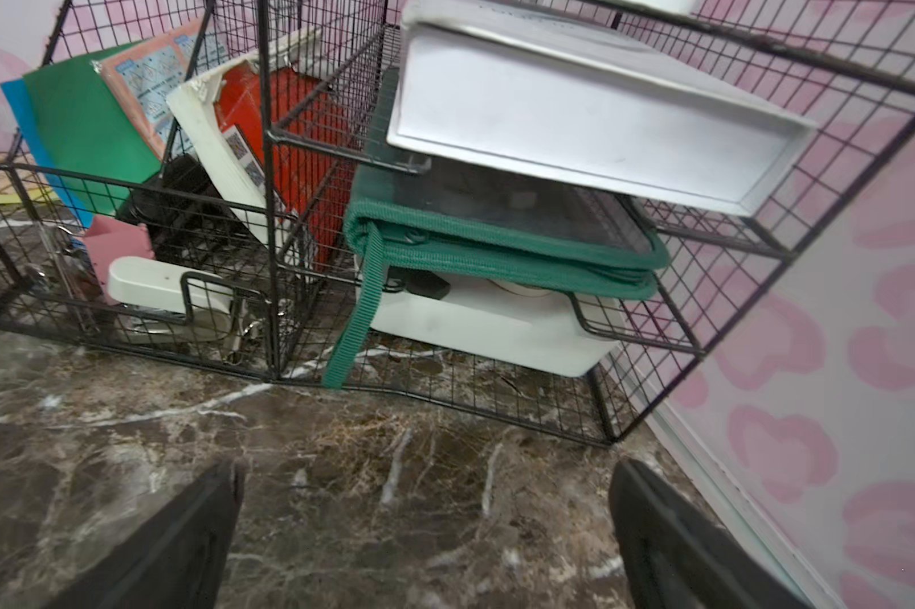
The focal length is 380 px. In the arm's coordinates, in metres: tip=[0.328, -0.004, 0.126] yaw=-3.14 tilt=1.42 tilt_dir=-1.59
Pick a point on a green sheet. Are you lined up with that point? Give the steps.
Green sheet: pixel (94, 143)
Where the gripper would land if lowered straight down: below the image
Error right in the image ≈ -0.236 m
Error up in the image ≈ 0.222 m
Image right, in the arm's axes = (cos(yaw), sin(yaw)) = (cos(-3.14), sin(-3.14)) = (-1.000, -0.002)
Image up, in the arm's axes = (-sin(yaw), cos(yaw)) = (0.002, -1.000)
Move = error right × image right + error up × image up = -0.236 × (-1.000, -0.002) + 0.222 × (0.002, -1.000) = (0.236, -0.222) m
Goal = tip + move = (0.328, -0.004) + (0.236, -0.222) = (0.564, -0.226) m
Distance to move = √(0.236² + (-0.222)²) = 0.324 m
Lined up (within 0.02 m)? 0.324 ≥ 0.02, so no
